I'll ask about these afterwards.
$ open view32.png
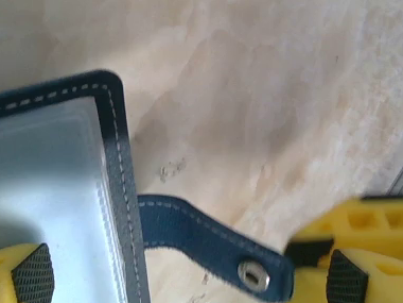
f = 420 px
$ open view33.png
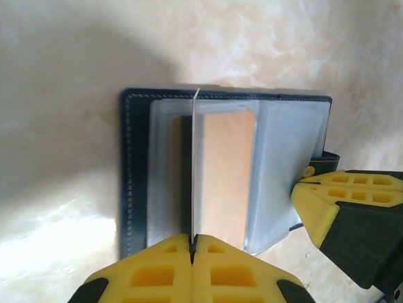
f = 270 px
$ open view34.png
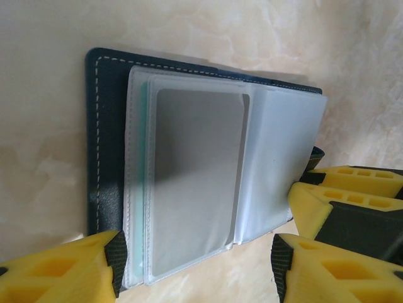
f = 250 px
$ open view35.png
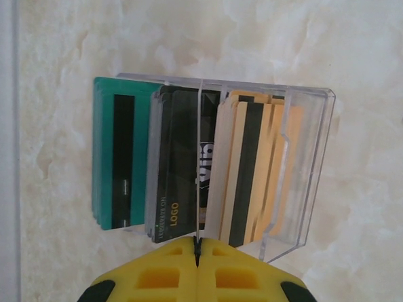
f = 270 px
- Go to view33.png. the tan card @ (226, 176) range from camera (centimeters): 14.9
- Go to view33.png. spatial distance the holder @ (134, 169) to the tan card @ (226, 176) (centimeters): 5.2
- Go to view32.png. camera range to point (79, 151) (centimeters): 9.3
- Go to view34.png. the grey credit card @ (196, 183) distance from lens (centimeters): 11.8
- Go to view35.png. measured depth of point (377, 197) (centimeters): 15.9
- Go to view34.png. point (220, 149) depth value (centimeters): 12.3
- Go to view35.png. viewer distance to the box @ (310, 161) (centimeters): 17.4
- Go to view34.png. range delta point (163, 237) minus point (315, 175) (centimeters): -7.2
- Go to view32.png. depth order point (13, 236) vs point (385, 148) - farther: point (385, 148)
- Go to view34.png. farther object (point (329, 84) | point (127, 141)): point (329, 84)
